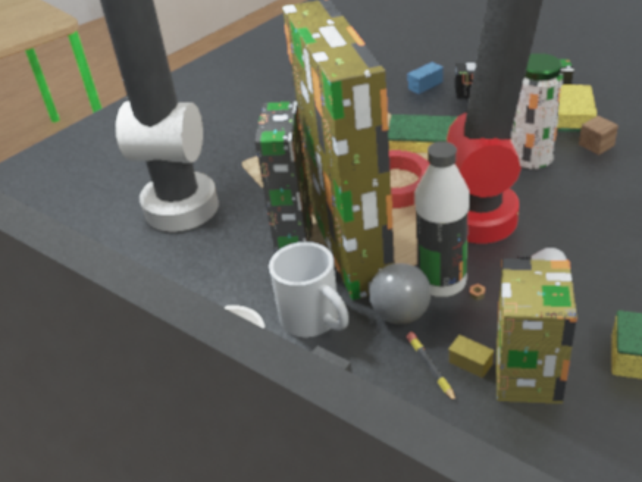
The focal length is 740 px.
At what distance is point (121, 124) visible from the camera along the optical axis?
91.9 centimetres

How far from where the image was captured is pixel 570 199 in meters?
0.963

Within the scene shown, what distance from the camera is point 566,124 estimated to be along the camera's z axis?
108.0 cm

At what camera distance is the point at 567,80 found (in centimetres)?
115.3

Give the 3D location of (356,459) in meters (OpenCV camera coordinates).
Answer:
(0.014, 0.087, 0.301)

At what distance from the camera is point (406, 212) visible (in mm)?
975

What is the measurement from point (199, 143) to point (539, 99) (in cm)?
44.2

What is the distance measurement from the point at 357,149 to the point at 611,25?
0.871m

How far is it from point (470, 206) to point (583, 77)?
470 mm

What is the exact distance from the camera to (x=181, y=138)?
0.907m

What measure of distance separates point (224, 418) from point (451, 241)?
480mm

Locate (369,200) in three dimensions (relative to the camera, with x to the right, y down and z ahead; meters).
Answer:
(0.050, -0.042, 0.776)

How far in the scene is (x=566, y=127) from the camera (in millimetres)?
1083

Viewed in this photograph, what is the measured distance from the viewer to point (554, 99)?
95.0 cm
